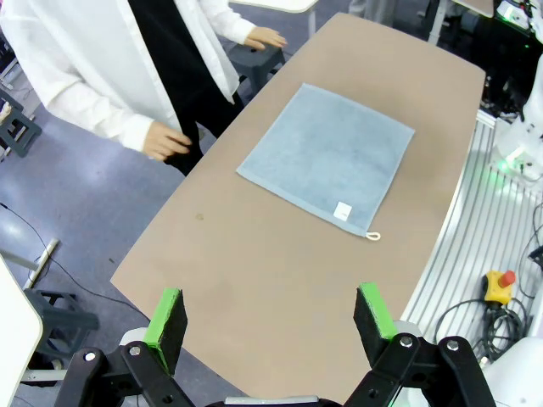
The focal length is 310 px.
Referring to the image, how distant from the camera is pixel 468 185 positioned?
2.657ft

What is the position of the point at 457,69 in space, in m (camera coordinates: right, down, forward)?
(0.629, -0.467, 0.825)

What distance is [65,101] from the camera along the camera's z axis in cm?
58.2

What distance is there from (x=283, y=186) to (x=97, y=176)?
1.738 metres

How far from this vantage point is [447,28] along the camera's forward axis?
7.017 ft

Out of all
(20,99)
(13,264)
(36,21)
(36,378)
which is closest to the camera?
(36,21)

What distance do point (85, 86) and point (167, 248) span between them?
43.9 cm

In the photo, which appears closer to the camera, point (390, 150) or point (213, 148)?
point (390, 150)

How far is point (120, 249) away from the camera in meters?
1.677

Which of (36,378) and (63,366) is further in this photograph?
(63,366)

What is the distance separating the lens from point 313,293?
0.610 metres

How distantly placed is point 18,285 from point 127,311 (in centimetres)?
87.8

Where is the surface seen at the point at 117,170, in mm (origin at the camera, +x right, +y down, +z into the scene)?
(-1044, -266, 1918)

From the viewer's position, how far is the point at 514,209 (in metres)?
0.756

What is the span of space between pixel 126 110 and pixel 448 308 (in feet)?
3.125

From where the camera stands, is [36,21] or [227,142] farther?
[227,142]

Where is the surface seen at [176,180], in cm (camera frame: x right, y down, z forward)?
(-57.0, -17.6, 181.5)

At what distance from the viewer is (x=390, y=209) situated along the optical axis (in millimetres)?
664

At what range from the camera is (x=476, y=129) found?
0.884 m

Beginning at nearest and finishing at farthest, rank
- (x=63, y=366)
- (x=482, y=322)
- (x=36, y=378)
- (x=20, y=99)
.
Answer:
1. (x=482, y=322)
2. (x=36, y=378)
3. (x=63, y=366)
4. (x=20, y=99)

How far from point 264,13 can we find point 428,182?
254.9 cm

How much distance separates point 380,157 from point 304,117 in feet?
0.746

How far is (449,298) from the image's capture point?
690mm
